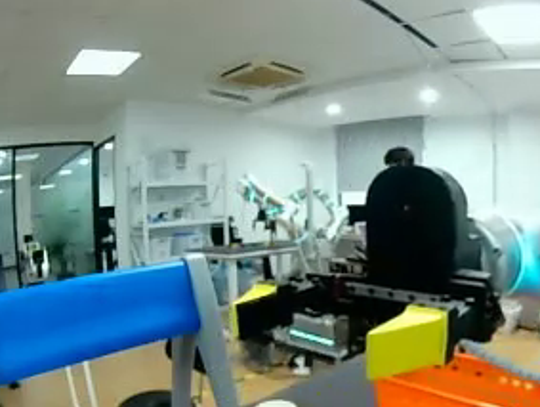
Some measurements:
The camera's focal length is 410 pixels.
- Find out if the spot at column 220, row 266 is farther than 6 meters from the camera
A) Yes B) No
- B
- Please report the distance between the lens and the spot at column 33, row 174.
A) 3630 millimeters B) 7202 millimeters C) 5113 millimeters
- C
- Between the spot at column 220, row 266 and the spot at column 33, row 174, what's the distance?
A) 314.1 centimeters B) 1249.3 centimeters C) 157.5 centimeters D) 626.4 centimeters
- A
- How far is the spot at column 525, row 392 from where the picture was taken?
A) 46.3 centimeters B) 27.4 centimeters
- A
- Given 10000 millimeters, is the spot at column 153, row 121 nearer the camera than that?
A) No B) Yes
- B
